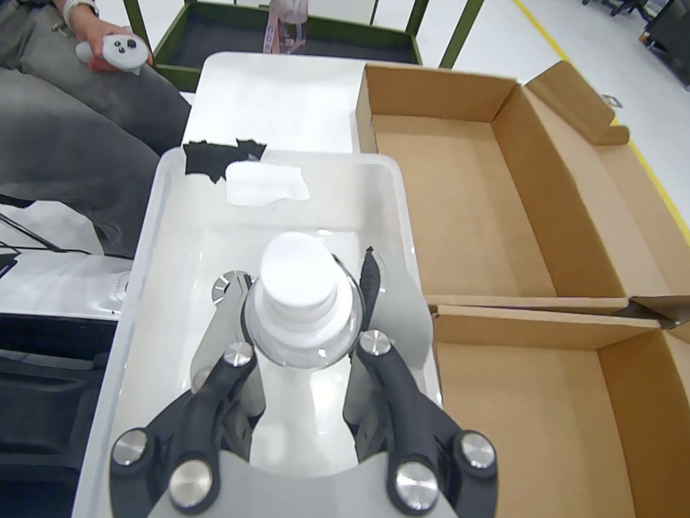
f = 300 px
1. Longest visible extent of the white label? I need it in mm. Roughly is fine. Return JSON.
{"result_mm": 72}
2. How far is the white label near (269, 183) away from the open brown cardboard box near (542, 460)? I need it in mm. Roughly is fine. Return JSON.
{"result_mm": 343}
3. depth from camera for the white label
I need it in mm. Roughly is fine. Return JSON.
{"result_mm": 273}
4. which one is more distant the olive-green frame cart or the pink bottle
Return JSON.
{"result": "olive-green frame cart"}
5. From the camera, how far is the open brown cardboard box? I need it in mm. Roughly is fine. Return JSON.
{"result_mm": 246}
